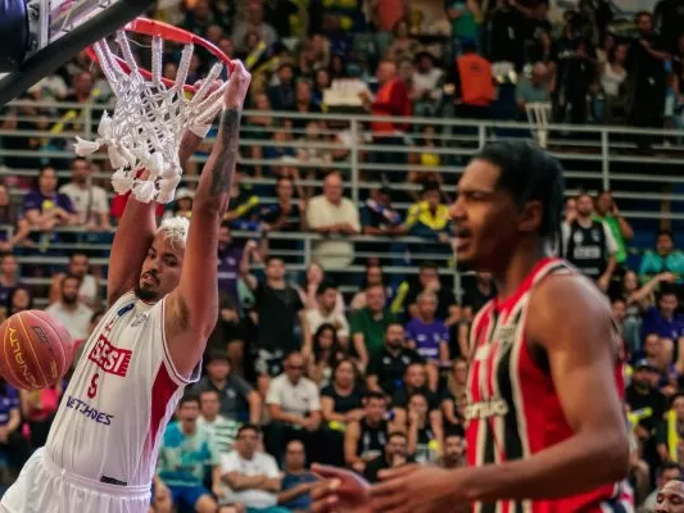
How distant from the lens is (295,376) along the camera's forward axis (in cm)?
1340

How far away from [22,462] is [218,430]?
1590mm

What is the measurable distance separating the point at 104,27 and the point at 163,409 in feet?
5.09

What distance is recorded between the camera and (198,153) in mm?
16658

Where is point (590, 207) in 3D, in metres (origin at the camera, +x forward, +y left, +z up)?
(15.39, -2.44, 0.48)

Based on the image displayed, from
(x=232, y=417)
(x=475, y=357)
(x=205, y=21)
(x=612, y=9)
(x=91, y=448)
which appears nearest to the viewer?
(x=475, y=357)

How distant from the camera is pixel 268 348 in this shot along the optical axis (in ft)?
45.8

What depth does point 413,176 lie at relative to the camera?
1713 centimetres

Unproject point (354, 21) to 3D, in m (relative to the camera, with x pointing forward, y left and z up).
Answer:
(19.46, -0.16, 2.93)

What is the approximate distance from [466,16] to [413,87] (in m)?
2.09

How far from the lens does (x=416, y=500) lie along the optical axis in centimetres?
340

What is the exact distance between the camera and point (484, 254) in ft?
12.6

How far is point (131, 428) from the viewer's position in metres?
6.22

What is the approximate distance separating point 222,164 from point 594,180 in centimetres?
1314

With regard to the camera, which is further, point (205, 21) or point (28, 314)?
point (205, 21)

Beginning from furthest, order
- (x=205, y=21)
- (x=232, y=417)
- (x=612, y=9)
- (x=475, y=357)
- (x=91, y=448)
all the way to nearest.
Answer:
(x=612, y=9), (x=205, y=21), (x=232, y=417), (x=91, y=448), (x=475, y=357)

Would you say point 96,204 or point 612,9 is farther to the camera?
point 612,9

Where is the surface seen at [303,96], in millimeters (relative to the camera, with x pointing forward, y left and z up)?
(16918, 417, 1731)

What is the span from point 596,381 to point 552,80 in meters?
15.2

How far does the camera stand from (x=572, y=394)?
3509mm

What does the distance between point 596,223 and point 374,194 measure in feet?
7.86

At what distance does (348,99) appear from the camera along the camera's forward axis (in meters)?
17.4
